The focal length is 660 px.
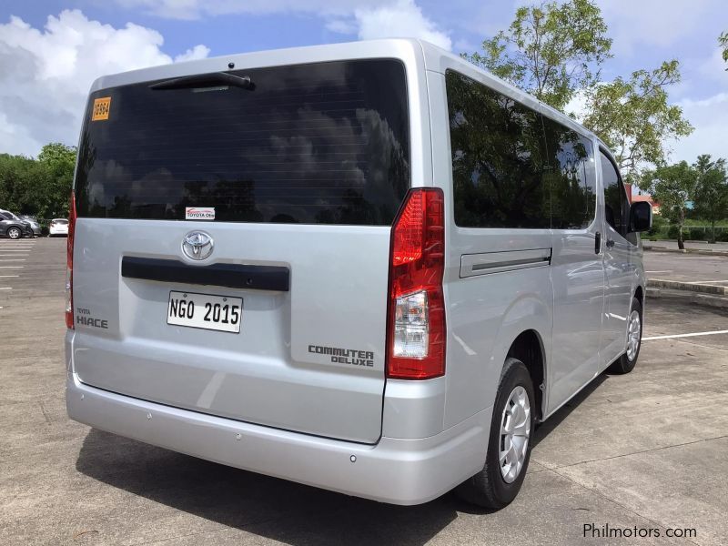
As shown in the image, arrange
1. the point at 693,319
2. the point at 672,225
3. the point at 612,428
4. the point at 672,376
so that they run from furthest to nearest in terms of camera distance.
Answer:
the point at 672,225
the point at 693,319
the point at 672,376
the point at 612,428

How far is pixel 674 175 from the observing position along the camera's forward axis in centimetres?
4134

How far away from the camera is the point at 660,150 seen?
73.3 ft

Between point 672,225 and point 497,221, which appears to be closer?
point 497,221

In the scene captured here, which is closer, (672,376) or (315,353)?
(315,353)

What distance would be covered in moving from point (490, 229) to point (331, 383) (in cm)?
102

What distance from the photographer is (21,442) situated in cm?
427

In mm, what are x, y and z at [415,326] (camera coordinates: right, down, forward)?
(201, 208, 2592)

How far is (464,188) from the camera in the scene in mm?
2869

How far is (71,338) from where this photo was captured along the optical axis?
351cm

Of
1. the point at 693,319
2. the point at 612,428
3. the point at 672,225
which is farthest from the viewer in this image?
the point at 672,225

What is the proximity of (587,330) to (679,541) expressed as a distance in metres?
1.73

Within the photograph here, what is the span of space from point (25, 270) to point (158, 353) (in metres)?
17.0

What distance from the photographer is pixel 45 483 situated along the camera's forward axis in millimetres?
3629

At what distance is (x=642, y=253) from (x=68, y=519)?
5759 millimetres

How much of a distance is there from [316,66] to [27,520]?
2.52 meters

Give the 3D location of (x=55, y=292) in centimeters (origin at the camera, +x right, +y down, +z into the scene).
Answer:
(-613, 39, 1318)

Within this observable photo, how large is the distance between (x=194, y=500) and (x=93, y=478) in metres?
0.68

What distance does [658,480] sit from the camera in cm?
387

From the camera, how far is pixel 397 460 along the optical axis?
2586 mm

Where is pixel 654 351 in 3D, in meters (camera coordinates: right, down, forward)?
(3.42, 0.93, 7.79)

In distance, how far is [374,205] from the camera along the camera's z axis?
262 cm

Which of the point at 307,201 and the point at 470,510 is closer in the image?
the point at 307,201
